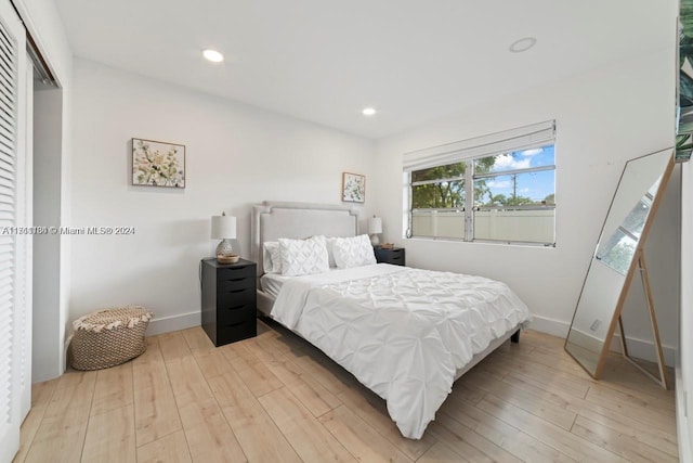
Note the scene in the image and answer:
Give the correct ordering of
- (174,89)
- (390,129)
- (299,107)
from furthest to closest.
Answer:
(390,129) > (299,107) > (174,89)

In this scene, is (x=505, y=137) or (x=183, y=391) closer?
(x=183, y=391)

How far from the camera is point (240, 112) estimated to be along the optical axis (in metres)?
3.29

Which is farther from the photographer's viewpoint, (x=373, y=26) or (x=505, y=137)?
(x=505, y=137)

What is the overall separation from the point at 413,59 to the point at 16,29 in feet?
8.26

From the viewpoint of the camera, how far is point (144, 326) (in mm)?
2361

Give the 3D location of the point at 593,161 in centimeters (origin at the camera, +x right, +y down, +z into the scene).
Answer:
(236, -67, 258)

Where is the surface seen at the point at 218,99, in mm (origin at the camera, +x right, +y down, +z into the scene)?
(-1482, -1525, 3129)

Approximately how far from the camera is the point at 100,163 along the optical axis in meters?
2.51

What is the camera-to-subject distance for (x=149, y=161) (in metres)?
2.72

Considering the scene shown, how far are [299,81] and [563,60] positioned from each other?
245cm

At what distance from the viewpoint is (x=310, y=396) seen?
1.84m

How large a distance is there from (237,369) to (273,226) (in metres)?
1.71

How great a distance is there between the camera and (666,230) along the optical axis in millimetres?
2230

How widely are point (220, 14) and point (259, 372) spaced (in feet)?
8.69

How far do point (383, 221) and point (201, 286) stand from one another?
287cm

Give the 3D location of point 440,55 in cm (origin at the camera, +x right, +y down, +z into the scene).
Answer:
(82, -153, 236)

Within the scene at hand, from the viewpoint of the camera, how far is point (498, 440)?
1.47 metres

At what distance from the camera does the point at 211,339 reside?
2652 mm

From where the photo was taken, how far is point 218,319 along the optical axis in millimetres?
2561

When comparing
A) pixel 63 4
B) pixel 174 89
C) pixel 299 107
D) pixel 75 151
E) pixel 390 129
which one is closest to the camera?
pixel 63 4

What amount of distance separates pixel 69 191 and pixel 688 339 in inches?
169

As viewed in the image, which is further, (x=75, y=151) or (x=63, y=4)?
(x=75, y=151)
